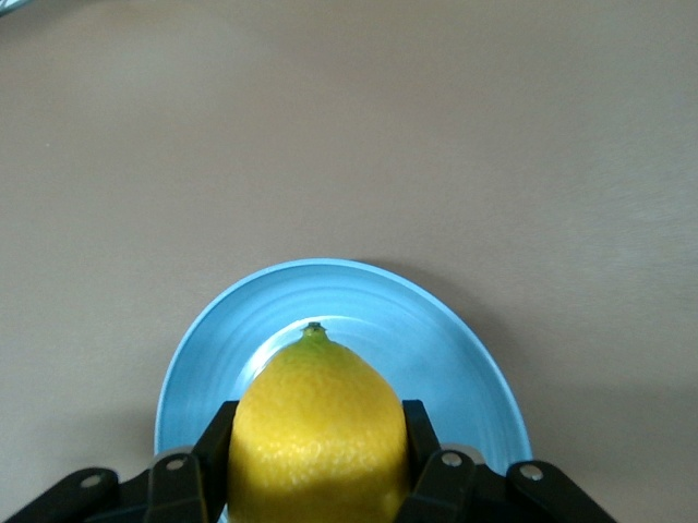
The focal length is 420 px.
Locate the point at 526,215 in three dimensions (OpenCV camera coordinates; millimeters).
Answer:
(85, -24, 206)

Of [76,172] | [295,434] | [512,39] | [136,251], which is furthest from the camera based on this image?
[76,172]

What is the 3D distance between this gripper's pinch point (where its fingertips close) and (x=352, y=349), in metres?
0.059

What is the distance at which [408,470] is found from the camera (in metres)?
0.126

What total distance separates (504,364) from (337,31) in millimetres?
207

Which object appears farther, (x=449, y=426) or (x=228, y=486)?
(x=449, y=426)

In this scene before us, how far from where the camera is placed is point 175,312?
0.271m

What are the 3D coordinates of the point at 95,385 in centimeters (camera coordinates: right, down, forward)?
(-17.8, 8.5, 29.0)

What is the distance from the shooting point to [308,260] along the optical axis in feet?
0.704

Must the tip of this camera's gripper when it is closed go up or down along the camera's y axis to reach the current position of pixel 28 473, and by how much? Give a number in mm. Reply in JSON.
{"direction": "down", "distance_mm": 94}

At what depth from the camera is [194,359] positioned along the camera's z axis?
0.238 m

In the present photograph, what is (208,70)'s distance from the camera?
10.79 inches

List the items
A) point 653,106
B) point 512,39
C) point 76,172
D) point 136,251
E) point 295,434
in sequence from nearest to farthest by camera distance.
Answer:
point 295,434 → point 653,106 → point 512,39 → point 136,251 → point 76,172

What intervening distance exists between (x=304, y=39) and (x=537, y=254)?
182 mm

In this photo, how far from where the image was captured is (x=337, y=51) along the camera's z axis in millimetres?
245

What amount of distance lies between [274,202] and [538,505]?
20.3cm

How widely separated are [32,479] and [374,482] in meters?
0.320

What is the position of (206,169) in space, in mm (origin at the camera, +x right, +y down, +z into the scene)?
(-93, -60, 269)

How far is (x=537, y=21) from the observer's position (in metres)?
0.210

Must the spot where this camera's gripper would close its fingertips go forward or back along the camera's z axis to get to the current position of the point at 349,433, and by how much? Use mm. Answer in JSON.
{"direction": "back", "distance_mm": 46}

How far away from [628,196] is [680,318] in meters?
0.058

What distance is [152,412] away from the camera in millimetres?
272

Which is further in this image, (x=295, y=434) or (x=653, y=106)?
(x=653, y=106)

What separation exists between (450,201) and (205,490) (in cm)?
16.8

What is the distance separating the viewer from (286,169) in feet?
0.822

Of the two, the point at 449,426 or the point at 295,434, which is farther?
the point at 449,426

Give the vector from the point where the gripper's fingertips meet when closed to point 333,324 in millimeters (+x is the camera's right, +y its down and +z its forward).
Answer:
(1, -27, 60)
